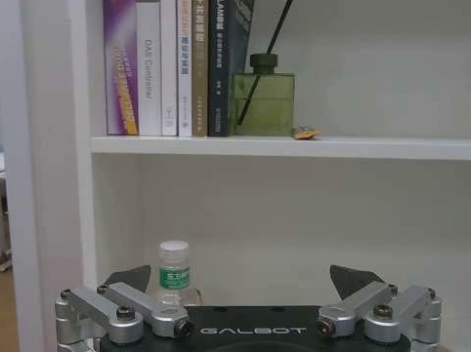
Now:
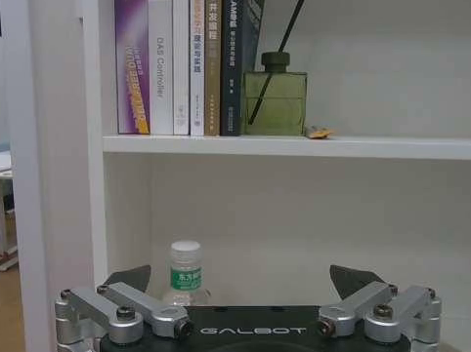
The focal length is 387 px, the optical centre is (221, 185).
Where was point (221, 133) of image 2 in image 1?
[209, 133]
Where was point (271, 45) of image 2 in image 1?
[260, 46]
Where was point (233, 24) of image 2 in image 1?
[219, 27]
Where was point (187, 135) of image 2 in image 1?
[175, 136]
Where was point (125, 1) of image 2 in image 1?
[113, 4]
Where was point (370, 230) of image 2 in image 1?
[361, 230]
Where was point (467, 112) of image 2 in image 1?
[456, 113]
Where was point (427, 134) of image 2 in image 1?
[416, 134]
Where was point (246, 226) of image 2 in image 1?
[237, 226]
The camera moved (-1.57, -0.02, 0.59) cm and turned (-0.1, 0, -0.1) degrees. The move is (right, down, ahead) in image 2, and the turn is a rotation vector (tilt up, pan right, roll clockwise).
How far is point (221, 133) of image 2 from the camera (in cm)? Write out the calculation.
In image 1: (209, 133)
Lens distortion: small
Without the rotation = (209, 133) rotated by (0.1, 0, 0.1) degrees = (209, 132)
Parallax in x = 209 − 221 = -12 px
Pixels from centre = 209 − 221 = -12 px
Depth = (focal length × move right − pixels from centre × move ahead) ÷ parallax = (387 × (-1.57) − (-12) × 0.59) ÷ (-12) = (-607.59 − (-7.08)) ÷ (-12) = -600.51 ÷ (-12) = 50.0 cm
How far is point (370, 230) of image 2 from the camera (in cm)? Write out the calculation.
In image 1: (361, 230)
Lens distortion: small
Without the rotation = (361, 230) rotated by (0.1, 0, 0.1) degrees = (361, 230)
Parallax in x = 361 − 370 = -9 px, too small to triangulate
Estimated depth ≈ 70.8 cm
